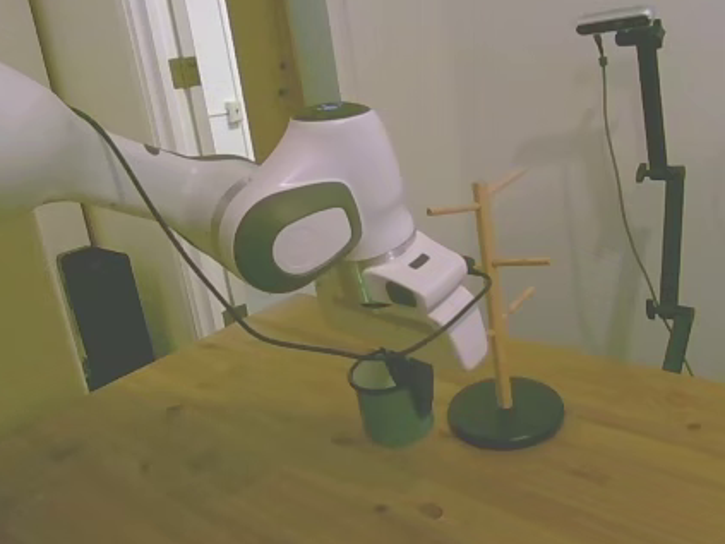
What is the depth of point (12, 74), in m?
0.419
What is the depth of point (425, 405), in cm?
70.2
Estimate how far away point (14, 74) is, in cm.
42.1
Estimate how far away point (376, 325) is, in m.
0.667
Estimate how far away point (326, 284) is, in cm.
69.1
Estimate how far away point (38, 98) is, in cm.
42.5
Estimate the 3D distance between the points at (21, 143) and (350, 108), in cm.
24.5
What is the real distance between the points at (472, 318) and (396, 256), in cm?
8.6
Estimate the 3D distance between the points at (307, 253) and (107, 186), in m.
0.174
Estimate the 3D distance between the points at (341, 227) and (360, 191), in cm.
3.8
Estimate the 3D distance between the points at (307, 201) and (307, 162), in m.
0.036
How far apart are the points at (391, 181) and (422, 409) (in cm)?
26.2
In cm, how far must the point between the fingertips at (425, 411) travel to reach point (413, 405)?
1.9
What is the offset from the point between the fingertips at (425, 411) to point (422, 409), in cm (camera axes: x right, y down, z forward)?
-0.4, -0.7, -2.0
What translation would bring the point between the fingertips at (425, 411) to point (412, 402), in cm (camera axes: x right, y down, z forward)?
-1.5, -1.3, -1.3
